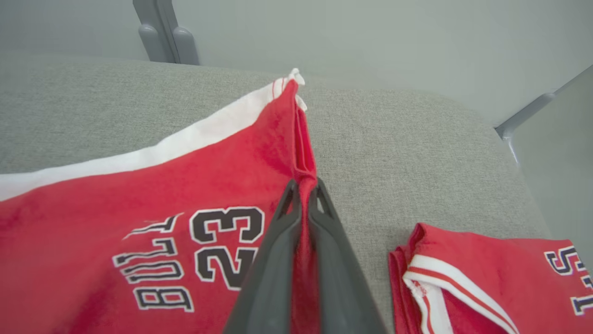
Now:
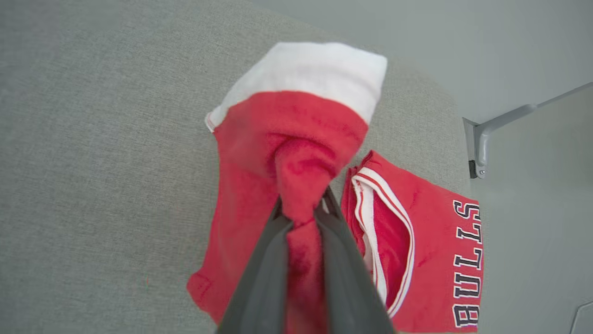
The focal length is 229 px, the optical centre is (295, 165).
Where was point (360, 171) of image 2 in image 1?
[413, 263]
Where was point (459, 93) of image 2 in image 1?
[467, 101]
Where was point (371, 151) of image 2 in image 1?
[419, 224]
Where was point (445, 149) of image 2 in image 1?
[499, 179]
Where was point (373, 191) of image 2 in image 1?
[443, 290]
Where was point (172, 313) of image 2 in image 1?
out of view
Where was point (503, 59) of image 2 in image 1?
[505, 55]
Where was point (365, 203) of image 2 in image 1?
[435, 311]
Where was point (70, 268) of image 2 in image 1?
out of view
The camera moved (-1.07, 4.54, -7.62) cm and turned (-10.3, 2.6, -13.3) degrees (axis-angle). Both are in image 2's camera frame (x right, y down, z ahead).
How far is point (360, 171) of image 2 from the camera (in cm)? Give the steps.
Same point in image 1: (413, 263)
Lens distortion: small
With the camera's turn undone = (413, 263) rotated by (10.3, -2.6, 13.3) degrees = (374, 237)
Shift in y = 237 - 171 = 66 px
Pixels from centre = 237 - 165 = 72 px
Depth = (focal length * move down - pixels from centre * move ahead) / shift = (229 * 4.54 - 72 * (-7.62)) / 66 = (1039.66 - (-548.64)) / 66 = 1588.3 / 66 = 24.1 cm
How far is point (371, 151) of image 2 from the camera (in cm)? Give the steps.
Same point in image 1: (419, 224)
Lens distortion: small
With the camera's turn undone = (419, 224) rotated by (10.3, -2.6, 13.3) degrees = (390, 205)
Shift in y = 205 - 151 = 54 px
Pixels from centre = 205 - 165 = 40 px
Depth = (focal length * move down - pixels from centre * move ahead) / shift = (229 * 4.54 - 40 * (-7.62)) / 54 = (1039.66 - (-304.8)) / 54 = 1344.46 / 54 = 24.9 cm
